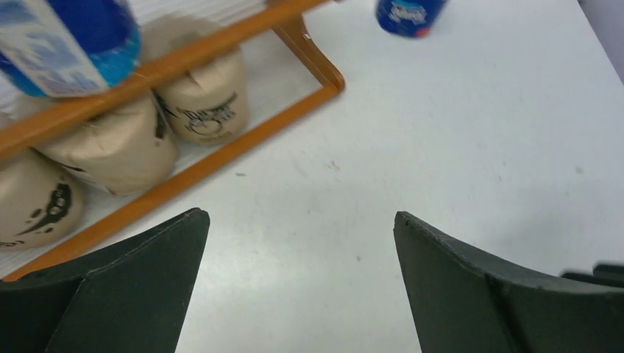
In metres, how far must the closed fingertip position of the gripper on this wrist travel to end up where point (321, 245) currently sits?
0.259

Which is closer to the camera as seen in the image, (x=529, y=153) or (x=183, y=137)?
(x=183, y=137)

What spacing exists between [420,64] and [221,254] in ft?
1.422

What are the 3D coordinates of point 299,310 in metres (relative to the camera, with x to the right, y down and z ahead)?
(-0.013, 0.151, 0.369)

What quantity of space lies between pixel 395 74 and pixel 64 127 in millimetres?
446

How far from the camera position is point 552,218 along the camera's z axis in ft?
1.520

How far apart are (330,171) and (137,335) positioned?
359mm

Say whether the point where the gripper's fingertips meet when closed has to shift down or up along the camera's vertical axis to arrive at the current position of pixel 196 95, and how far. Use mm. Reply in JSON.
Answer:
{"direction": "up", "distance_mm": 97}

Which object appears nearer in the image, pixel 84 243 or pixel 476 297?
pixel 476 297

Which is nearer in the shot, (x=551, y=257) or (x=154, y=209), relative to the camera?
(x=154, y=209)

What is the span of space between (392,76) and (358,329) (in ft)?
1.245

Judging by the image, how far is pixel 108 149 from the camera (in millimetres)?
271

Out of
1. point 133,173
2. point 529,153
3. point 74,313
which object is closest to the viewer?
point 74,313

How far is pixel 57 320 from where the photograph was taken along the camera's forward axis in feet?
0.205

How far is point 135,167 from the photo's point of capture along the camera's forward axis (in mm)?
314

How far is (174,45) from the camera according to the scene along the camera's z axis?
0.311 m

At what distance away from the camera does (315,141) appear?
0.450m

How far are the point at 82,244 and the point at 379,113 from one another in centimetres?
41.6

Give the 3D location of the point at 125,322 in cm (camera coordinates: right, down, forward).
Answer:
(-5.0, 3.8, 8.5)

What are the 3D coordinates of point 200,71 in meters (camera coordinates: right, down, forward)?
(-0.103, -0.103, 0.299)

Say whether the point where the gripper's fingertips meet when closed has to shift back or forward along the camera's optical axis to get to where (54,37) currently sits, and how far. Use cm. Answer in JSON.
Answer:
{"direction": "forward", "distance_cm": 5.0}

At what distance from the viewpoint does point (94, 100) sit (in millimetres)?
250

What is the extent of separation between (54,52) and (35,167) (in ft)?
0.387

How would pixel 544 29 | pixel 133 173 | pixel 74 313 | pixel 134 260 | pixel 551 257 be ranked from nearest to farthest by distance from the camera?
pixel 74 313 → pixel 134 260 → pixel 133 173 → pixel 551 257 → pixel 544 29

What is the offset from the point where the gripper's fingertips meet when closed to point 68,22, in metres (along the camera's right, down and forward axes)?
(-0.148, -0.117, 0.050)

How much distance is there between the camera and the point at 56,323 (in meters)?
0.062

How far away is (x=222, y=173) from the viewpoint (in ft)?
1.355
